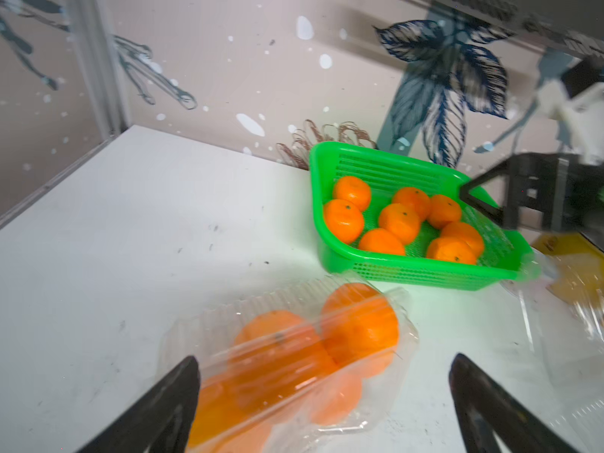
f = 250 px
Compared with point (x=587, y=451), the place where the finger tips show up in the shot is higher.
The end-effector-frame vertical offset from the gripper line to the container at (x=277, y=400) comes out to 0.069 m down.
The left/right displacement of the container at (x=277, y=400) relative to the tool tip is 0.027 m left.
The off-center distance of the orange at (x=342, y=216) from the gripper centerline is 0.033 m right.
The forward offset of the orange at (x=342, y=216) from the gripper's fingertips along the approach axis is 0.308 m.
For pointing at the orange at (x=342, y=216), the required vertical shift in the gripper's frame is down.
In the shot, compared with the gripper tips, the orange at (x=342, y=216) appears higher.
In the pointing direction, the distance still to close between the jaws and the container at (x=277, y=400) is 0.028 m.
